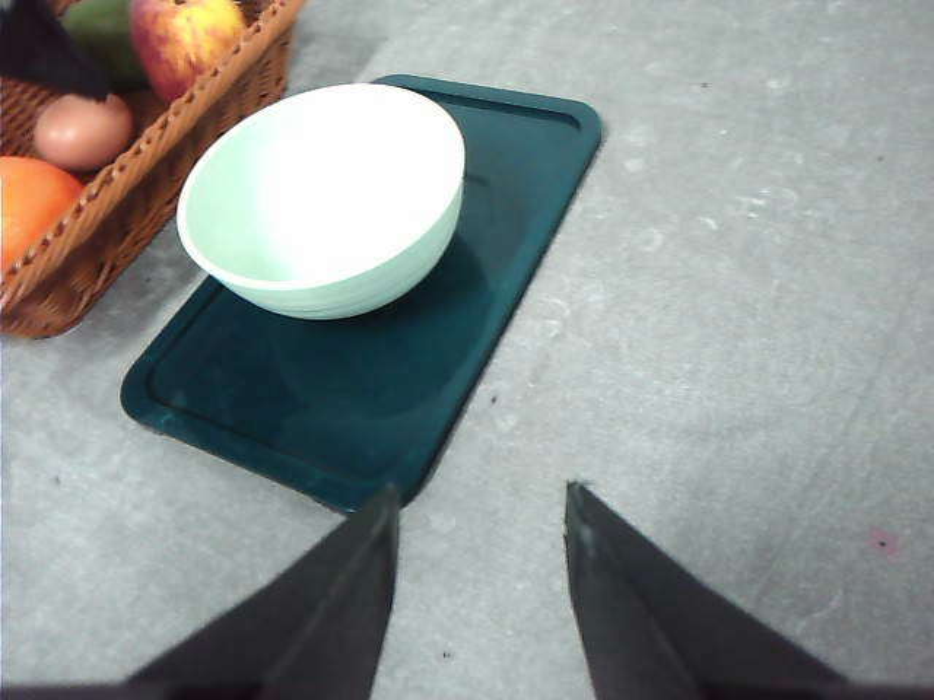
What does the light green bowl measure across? 12.7 centimetres.
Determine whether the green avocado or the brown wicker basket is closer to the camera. The brown wicker basket.
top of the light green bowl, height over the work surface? 6.3 centimetres.
